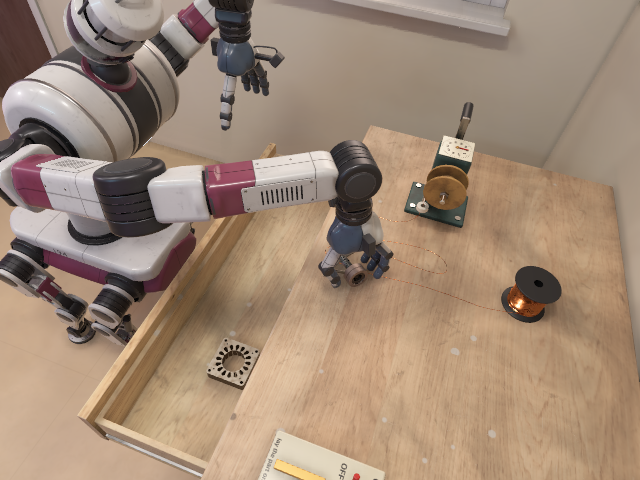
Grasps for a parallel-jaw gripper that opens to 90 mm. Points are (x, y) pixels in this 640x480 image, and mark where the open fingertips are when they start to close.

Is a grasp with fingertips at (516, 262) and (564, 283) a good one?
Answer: No

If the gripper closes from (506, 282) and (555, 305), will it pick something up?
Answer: Yes

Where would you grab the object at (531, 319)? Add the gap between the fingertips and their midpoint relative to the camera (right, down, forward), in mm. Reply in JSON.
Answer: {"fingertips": [[509, 278], [554, 308]], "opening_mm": 90, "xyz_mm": [386, 97, 794]}

